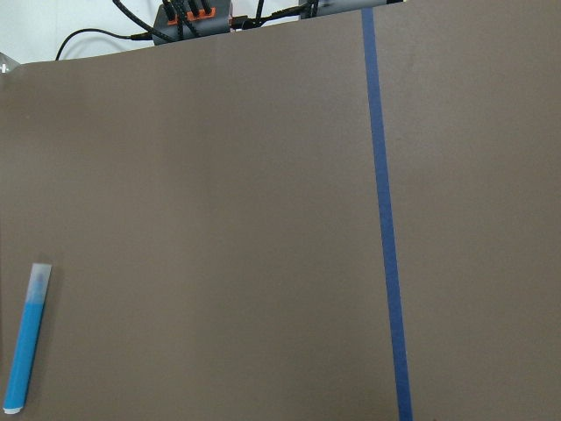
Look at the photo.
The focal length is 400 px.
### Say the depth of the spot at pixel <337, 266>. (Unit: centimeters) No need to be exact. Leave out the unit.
33

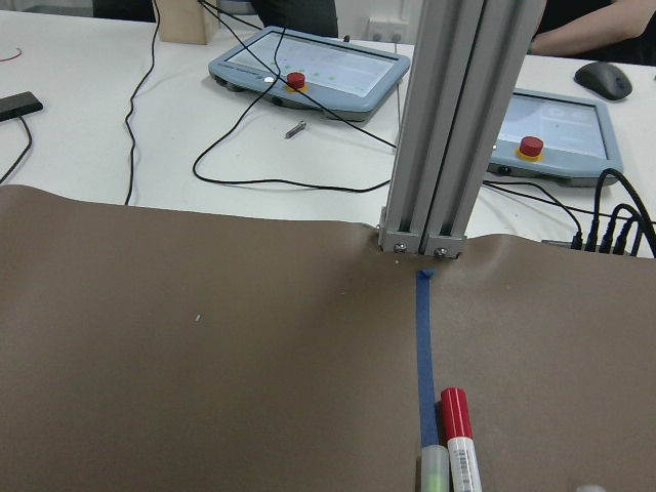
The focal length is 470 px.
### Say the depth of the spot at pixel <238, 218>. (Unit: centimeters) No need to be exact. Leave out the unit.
41

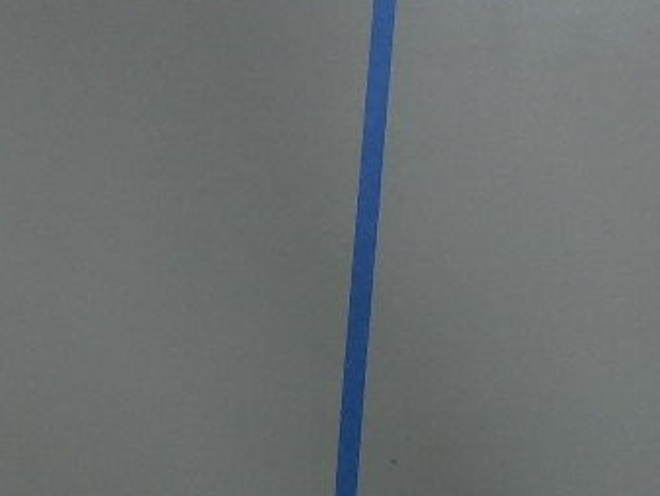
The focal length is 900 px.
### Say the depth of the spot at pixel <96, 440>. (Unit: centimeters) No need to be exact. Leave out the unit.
43

